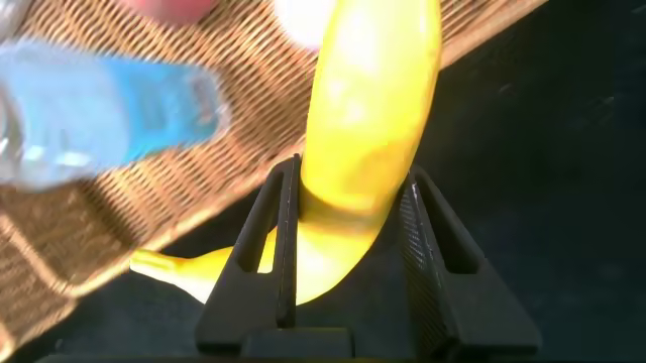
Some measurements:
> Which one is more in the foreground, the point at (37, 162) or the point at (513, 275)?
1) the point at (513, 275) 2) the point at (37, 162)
2)
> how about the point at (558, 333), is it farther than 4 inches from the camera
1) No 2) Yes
2)
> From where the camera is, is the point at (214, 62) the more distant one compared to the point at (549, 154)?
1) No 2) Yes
2)
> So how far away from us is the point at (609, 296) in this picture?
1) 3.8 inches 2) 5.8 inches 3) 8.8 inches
3)
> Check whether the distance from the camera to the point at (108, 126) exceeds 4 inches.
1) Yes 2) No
1)
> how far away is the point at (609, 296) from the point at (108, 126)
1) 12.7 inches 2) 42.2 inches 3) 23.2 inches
1)
